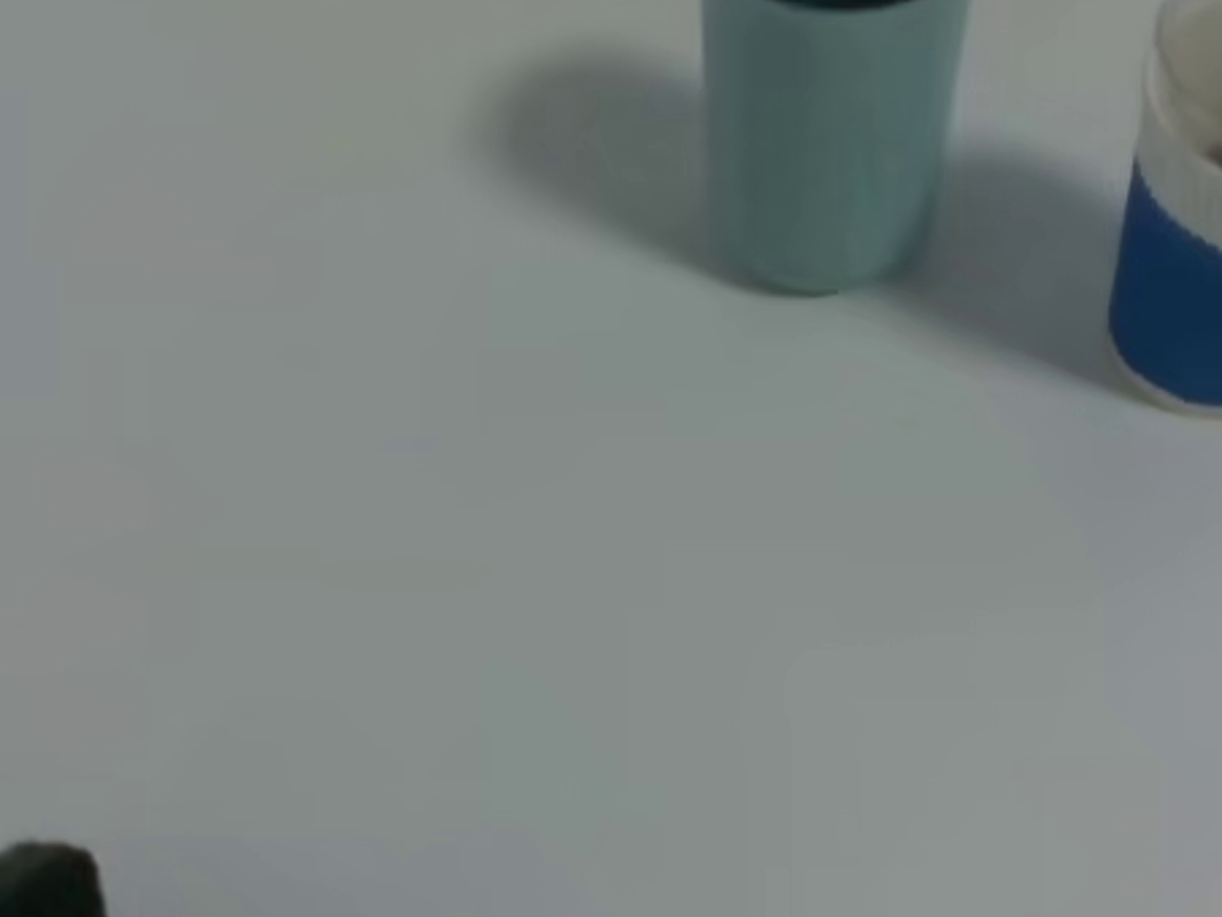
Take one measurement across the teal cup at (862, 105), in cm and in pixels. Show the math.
Actual span ≈ 6.2 cm
Edge pixels: (709, 105), (950, 105)
Span in pixels = 950 − 709 = 241 px
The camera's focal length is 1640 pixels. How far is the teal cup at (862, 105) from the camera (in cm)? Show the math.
Distance = focal length × actual span ÷ span in pixels = 1640 × 6.2 ÷ 241 = 42.2 cm
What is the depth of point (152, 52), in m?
0.52
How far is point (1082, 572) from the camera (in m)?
0.41
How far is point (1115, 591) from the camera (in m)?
0.40
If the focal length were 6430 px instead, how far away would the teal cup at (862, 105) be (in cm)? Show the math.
Distance = focal length × actual span ÷ span in pixels = 6430 × 6.2 ÷ 241 = 165.4 cm
